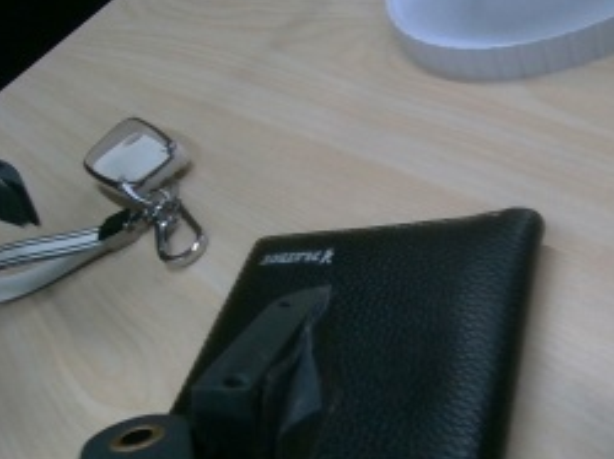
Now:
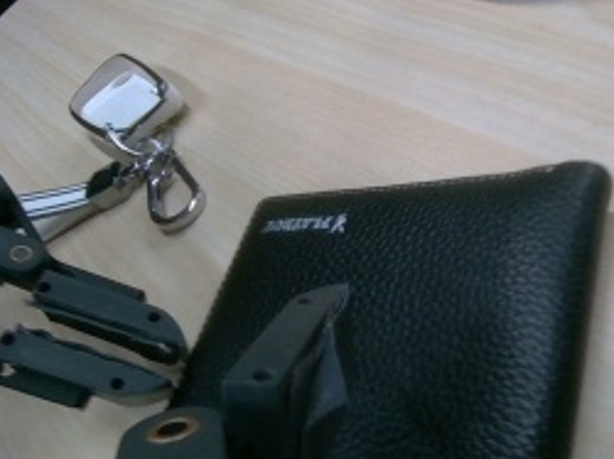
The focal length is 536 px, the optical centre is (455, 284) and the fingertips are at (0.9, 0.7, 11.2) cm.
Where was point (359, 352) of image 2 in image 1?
[343, 355]
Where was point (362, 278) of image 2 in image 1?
[345, 299]
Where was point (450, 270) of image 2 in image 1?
[416, 291]
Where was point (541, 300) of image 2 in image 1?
[486, 310]
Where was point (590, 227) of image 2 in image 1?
[526, 256]
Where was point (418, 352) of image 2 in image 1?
[390, 352]
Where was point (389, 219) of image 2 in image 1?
[368, 253]
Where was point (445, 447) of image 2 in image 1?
[410, 422]
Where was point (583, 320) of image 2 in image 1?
[520, 326]
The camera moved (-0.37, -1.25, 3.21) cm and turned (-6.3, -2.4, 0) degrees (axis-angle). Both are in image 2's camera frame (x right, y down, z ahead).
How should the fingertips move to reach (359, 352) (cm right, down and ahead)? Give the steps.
Same point in image 1: (343, 355)
Lens distortion: small
Without the rotation = (343, 355) rotated by (6.3, 2.4, 0) degrees = (367, 295)
Parallax in y = 295 - 352 = -57 px
Pixels from centre = 295 - 284 = 11 px
Depth = (focal length * move down - pixels from centre * move ahead) / parallax = (536 * (-1.25) - 11 * 3.21) / (-57) = (-670 - 35.31) / (-57) = -705.31 / (-57) = 12.4 cm
Right of the camera = (x - centre x) * depth / focal length = (359 - 455) * 12.4 / 536 = -2.2 cm
Down from the camera = (y - centre y) * depth / focal length = (352 - 284) * 12.4 / 536 = 1.6 cm
Offset = (right, down, depth) - fingertips = (-2.2, 1.6, 12.4) - (0.9, 0.7, 11.2) = (-3.1, 0.9, 1.2) cm
Between the fingers? maybe
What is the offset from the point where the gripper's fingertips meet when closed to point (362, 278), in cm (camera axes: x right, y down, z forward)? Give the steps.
Same point in image 1: (345, 299)
Lens distortion: small
Without the rotation = (345, 299) rotated by (6.3, 2.4, 0) degrees = (368, 240)
Parallax in y = 240 - 278 = -38 px
Pixels from centre = 240 - 284 = -44 px
Depth = (focal length * move down - pixels from centre * move ahead) / parallax = (536 * (-1.25) - (-44) * 3.21) / (-38) = (-670 - (-141.24)) / (-38) = -528.76 / (-38) = 13.9 cm
Right of the camera = (x - centre x) * depth / focal length = (362 - 455) * 13.9 / 536 = -2.4 cm
Down from the camera = (y - centre y) * depth / focal length = (278 - 284) * 13.9 / 536 = -0.2 cm
Offset = (right, down, depth) - fingertips = (-2.4, -0.2, 13.9) - (0.9, 0.7, 11.2) = (-3.3, -0.9, 2.7) cm
Between the fingers? no
